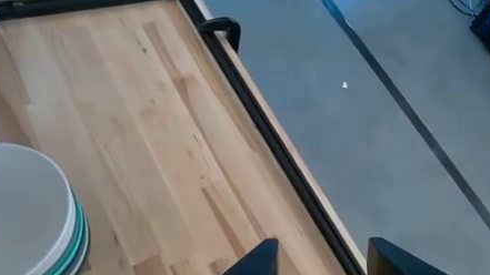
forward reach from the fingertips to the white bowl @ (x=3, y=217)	0.23m.
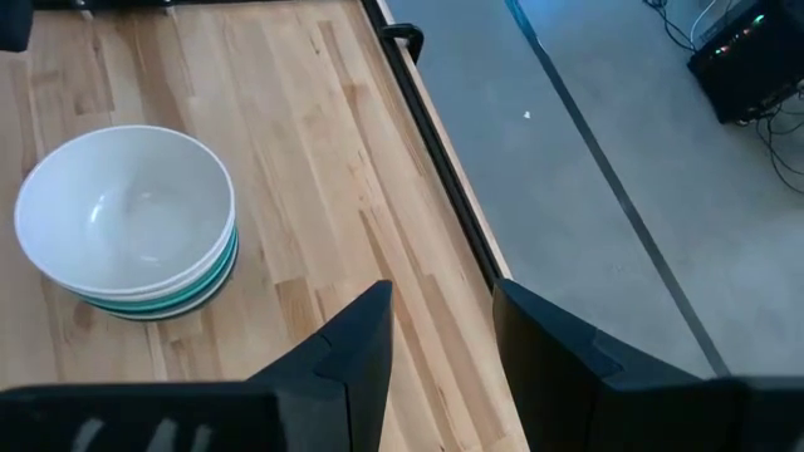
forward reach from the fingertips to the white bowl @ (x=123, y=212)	0.26m.
